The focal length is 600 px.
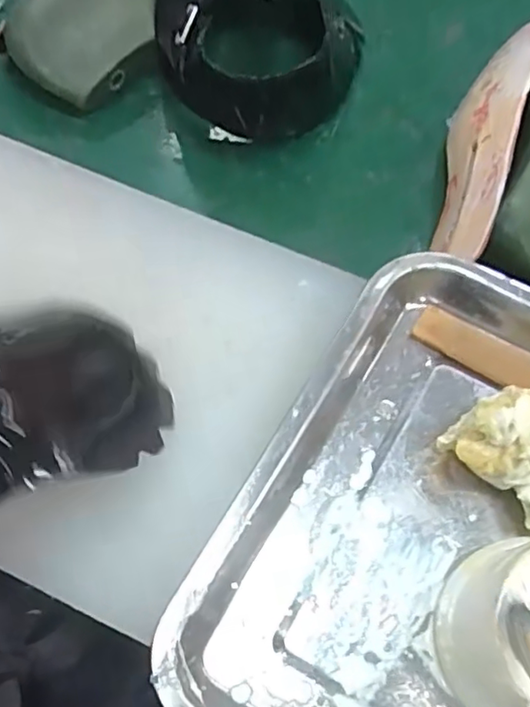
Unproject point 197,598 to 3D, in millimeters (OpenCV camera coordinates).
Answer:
(-33, 120, 267)

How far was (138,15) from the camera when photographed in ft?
1.668

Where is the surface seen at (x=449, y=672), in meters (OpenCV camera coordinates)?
(0.085, 0.151, 0.259)

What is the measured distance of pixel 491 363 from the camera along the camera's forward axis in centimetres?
35.5

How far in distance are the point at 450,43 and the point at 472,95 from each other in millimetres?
71

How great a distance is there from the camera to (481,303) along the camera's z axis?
360 millimetres

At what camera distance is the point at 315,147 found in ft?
1.615

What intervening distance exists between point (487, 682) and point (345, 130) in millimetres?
401

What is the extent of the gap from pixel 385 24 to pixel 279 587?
1.497 feet

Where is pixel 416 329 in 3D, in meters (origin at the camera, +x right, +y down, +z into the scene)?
(0.084, -0.006, 0.361)

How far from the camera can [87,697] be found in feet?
1.210

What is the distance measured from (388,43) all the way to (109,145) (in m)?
0.233

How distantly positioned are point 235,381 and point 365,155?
0.234 meters

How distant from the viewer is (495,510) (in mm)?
313

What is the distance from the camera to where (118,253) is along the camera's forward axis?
1.278 feet

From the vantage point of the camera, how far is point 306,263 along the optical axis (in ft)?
1.255

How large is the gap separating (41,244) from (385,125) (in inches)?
10.80

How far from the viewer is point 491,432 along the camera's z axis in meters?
0.301
